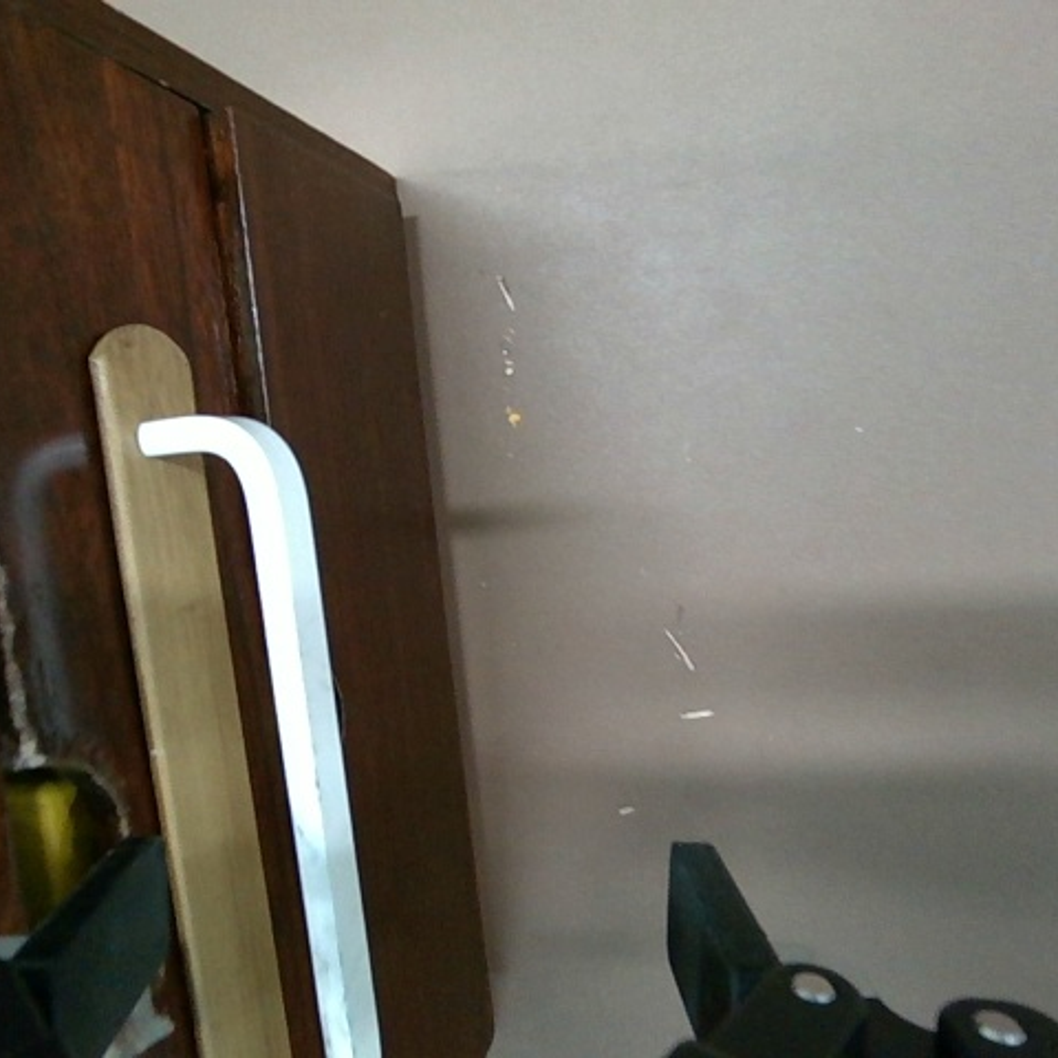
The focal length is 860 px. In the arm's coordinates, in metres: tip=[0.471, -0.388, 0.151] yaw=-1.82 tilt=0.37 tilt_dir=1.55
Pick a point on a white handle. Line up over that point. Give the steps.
White handle: at (250, 446)
Going straight down, the gripper lands at: (599, 637)
Offset right in the picture: about -0.038 m
Offset up in the picture: about 0.079 m
Picture right, in the arm's axes = (cos(yaw), sin(yaw)) = (cos(-1.82), sin(-1.82)) = (-0.247, -0.969)
Picture up, in the arm's axes = (-sin(yaw), cos(yaw)) = (0.969, -0.247)
Move = offset right * picture right + offset up * picture up = -0.038 * (-0.247, -0.969) + 0.079 * (0.969, -0.247) = (0.086, 0.017) m
Target = tip + move = (0.471, -0.388) + (0.086, 0.017) = (0.557, -0.371) m
Distance to move = sqrt(0.086^2 + 0.017^2) = 0.088 m
Lined up before moving (within 0.02 m)? 0.088 >= 0.02, so no
